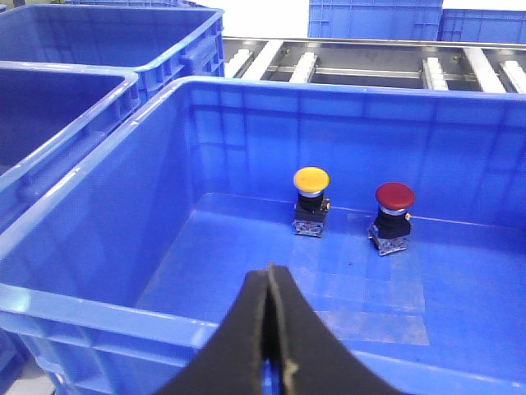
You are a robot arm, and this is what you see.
[request] If this photo were flipped horizontally, left to right, would the red button near [393, 195] be on the left or right side of the yellow button near [311, 180]?
[reply] Left
[request] Viewing this photo upside down, on which side of the red button near [393, 195] does the yellow button near [311, 180] appear: right or left?
[reply] Right
